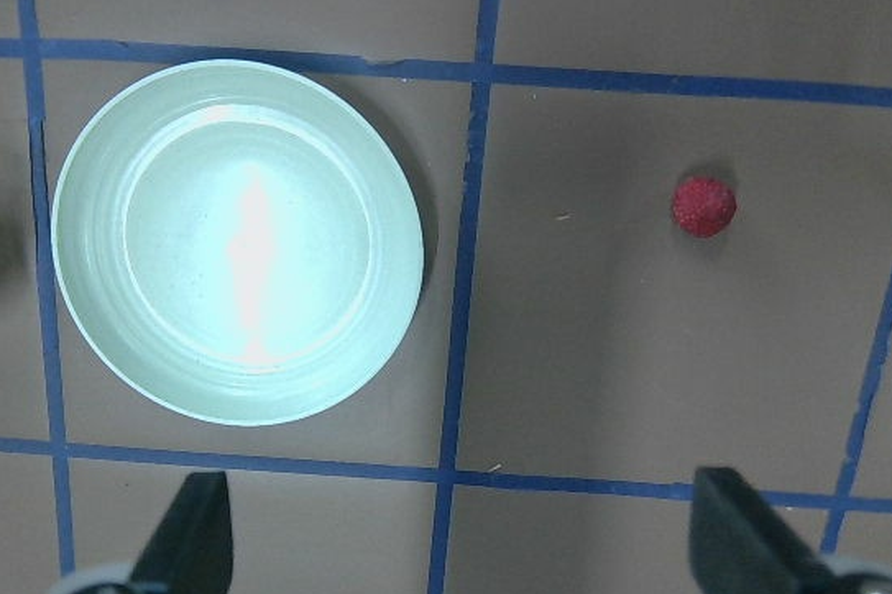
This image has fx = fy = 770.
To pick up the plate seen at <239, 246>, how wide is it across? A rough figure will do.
19 cm or so.

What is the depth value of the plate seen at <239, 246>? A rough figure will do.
I'd say 42 cm.

